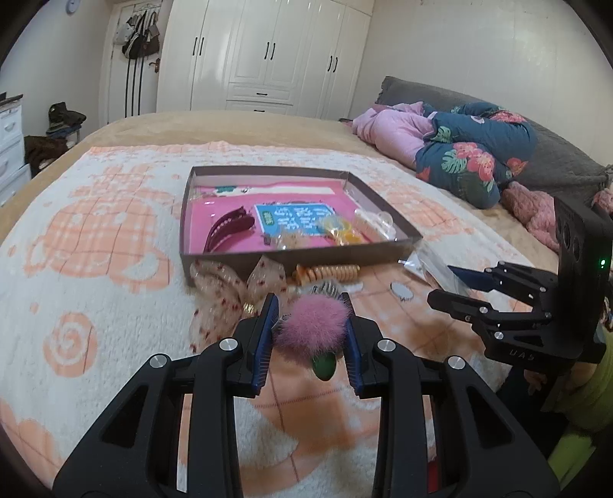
<question>how far away is the brown box @ column 237, row 263 from the camera in this shot
Answer in cm.</question>
<answer>The depth is 20.5 cm.</answer>
<question>For this image, determine the depth of the blue-labelled pink book @ column 295, row 217. Answer in cm.</question>
<answer>33.5 cm.</answer>
<question>Tell me how far into the scene the sheer dotted bow @ column 225, row 291 sits, measured from the camera. Answer in cm.</question>
<answer>Approximately 17.3 cm.</answer>
<question>Quick one: depth of the pale clip @ column 377, row 223 in cm?</question>
<answer>Maybe 32.4 cm.</answer>
<question>is the pink pompom @ column 312, row 331 more distant from the lens than point column 118, row 303
Yes or no?</question>
<answer>no</answer>
